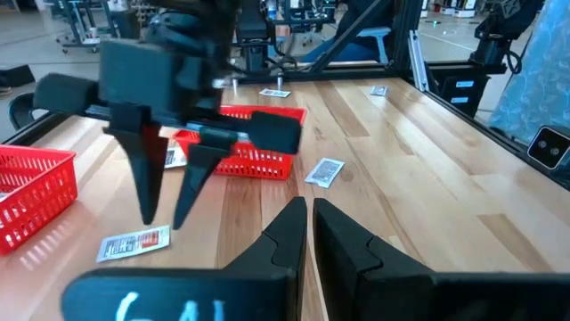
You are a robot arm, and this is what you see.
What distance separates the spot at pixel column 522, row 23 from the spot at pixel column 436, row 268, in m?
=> 0.785 metres
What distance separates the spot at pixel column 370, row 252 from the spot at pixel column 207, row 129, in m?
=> 0.170 metres
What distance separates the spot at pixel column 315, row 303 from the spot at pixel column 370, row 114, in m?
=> 0.405 metres
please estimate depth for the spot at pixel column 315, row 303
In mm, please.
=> 218 millimetres
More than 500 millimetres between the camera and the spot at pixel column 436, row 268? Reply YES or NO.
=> NO
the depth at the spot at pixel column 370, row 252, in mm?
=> 65 millimetres
